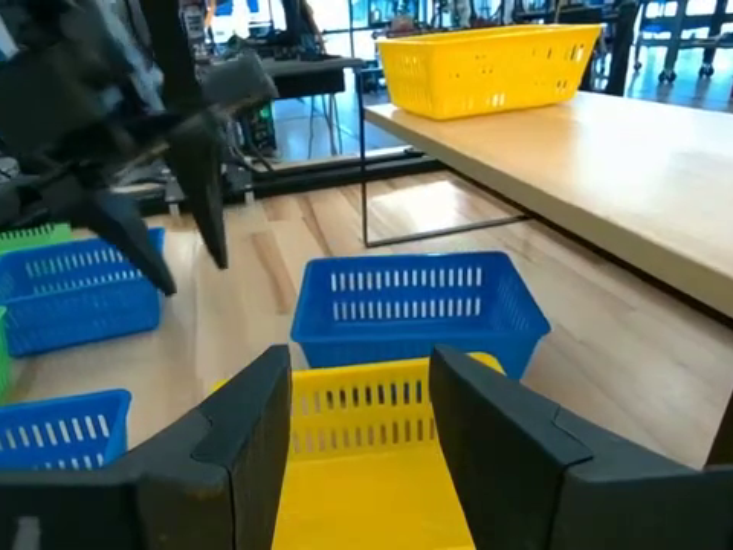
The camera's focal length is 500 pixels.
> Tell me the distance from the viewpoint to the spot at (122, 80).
around 227 millimetres
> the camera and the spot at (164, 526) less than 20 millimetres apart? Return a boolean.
false
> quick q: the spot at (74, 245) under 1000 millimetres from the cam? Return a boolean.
true
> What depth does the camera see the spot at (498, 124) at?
around 372 millimetres
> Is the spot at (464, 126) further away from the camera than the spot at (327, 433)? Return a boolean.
true
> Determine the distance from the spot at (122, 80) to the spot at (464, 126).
around 240 millimetres
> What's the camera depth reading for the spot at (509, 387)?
around 86 millimetres
